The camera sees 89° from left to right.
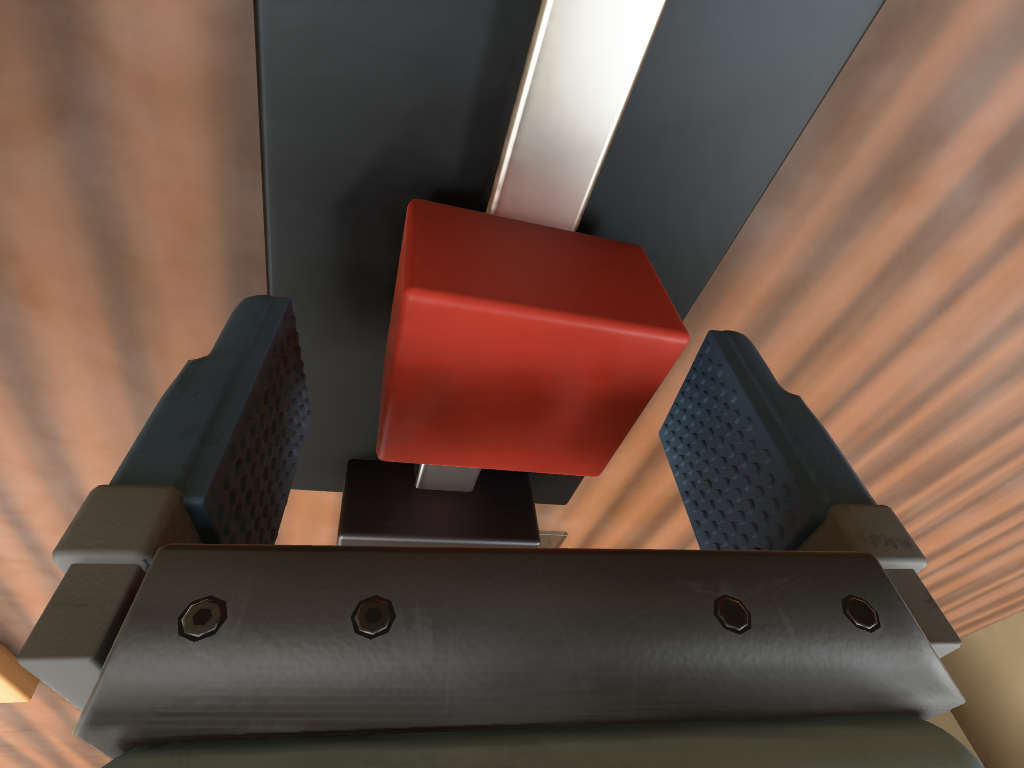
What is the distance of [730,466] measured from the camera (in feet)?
0.368

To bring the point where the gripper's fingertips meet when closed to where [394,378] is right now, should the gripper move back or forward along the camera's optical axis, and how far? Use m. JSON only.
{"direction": "back", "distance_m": 0.031}

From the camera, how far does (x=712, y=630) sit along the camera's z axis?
0.063 metres

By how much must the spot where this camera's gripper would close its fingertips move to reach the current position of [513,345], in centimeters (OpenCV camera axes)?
(0.3, -0.5, -3.4)

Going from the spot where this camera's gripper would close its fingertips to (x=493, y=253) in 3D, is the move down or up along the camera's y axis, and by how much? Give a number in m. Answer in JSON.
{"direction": "up", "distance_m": 0.023}

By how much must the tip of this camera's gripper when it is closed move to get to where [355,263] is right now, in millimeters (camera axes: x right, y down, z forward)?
(-38, -29, 3)

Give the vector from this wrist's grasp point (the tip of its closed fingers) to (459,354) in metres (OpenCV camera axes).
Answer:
(-0.007, -0.003, -0.034)

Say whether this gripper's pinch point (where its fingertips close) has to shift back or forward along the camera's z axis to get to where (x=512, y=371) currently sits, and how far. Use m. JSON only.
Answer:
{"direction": "back", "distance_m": 0.029}

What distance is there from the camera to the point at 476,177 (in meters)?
0.122

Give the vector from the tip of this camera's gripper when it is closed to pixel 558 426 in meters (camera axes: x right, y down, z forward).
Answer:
(0.013, 0.012, -0.016)

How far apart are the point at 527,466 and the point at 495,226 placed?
0.055 meters

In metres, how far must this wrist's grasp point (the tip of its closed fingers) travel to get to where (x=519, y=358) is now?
0.032

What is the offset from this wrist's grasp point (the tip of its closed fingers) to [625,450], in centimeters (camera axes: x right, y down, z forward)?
(5.8, 3.5, 12.3)

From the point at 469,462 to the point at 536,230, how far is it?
0.054 meters

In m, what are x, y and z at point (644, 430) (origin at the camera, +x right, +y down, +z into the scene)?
(0.062, 0.022, 0.244)

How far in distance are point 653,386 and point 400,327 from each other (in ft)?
0.175

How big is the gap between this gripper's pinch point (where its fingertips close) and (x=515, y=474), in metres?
0.083

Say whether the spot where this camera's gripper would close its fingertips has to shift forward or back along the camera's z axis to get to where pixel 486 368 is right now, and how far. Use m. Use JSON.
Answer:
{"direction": "back", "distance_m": 0.031}

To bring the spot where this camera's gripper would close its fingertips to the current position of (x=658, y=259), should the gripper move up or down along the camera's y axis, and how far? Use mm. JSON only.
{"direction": "up", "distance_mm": 32}

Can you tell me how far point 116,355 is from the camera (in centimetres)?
18.1
